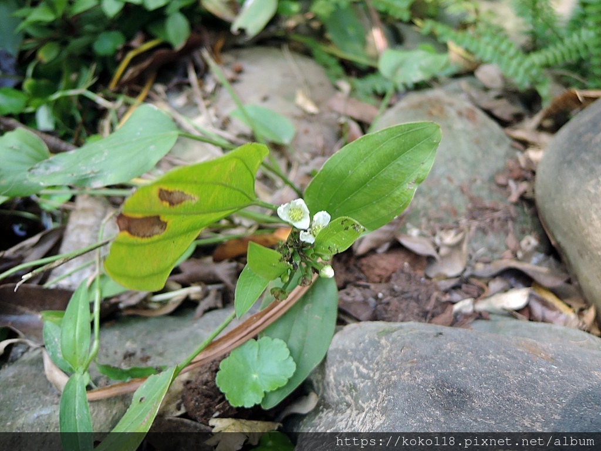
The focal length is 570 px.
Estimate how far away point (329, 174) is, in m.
0.263
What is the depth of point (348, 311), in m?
0.296
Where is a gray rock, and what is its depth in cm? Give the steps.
Pixel: (463, 173)
Edge pixels: (424, 91), (502, 251)
Apparent span = sqrt((502 - 424)^2 + (251 - 91)^2) = 178 px
Actual span ≈ 10.8 cm
Distance = focal length * actual span / apparent span = 570 * 10.8 / 178 = 34.6 cm
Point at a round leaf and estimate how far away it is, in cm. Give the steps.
Pixel: (255, 371)
Edge pixels: (223, 392), (288, 349)
Apparent span = sqrt((288 - 223)^2 + (392 - 349)^2) = 78 px
Actual span ≈ 3.5 cm
Distance = focal length * actual span / apparent span = 570 * 3.5 / 78 = 25.6 cm
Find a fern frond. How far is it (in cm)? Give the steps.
Pixel: (493, 50)
Edge pixels: (428, 20), (543, 77)
Apparent span = sqrt((543 - 428)^2 + (77 - 20)^2) = 128 px
Actual span ≈ 8.8 cm
Distance = focal length * actual span / apparent span = 570 * 8.8 / 128 = 39.2 cm
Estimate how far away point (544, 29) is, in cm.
39.7
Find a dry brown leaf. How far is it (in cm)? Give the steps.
Pixel: (526, 268)
Edge pixels: (474, 266), (568, 276)
Apparent span = sqrt((568 - 474)^2 + (276 - 266)^2) = 95 px
Actual span ≈ 5.2 cm
Distance = focal length * actual span / apparent span = 570 * 5.2 / 95 = 31.2 cm
